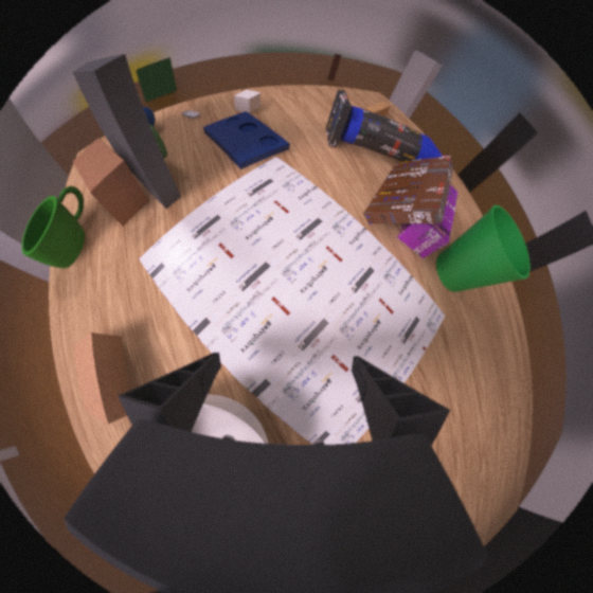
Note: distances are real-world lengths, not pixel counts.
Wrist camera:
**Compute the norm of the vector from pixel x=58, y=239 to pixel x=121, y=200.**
Around 94 mm.

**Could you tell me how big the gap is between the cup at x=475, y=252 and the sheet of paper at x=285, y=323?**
Around 32 mm.

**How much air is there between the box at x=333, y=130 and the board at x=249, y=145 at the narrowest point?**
Around 60 mm.

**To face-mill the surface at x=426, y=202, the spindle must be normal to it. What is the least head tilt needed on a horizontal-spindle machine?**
Around 38 deg.

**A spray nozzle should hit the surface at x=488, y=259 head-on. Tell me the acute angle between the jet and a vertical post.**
Around 83 deg.

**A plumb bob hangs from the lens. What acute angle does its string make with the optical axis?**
Around 15 deg.

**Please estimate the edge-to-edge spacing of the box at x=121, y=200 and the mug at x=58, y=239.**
Around 16 mm.

